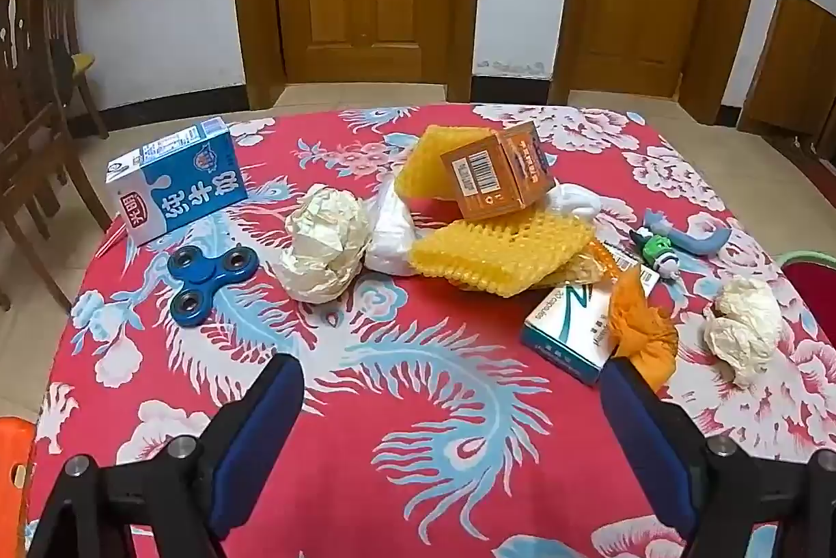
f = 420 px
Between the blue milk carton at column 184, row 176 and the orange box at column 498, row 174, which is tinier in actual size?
The orange box
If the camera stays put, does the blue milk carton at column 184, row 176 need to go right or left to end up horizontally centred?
Right
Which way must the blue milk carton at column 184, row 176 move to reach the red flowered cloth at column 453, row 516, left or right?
Right
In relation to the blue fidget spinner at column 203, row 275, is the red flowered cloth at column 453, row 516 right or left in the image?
Right
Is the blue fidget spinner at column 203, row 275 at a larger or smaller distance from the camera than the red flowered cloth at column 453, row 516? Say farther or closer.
Farther
